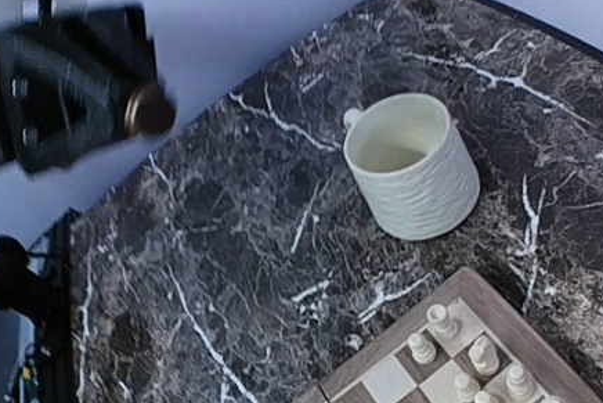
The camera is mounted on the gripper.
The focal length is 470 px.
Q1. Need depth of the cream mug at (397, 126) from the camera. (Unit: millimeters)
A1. I'd say 389 millimeters.

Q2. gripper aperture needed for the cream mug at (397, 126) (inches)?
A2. 3.5 inches, roughly.

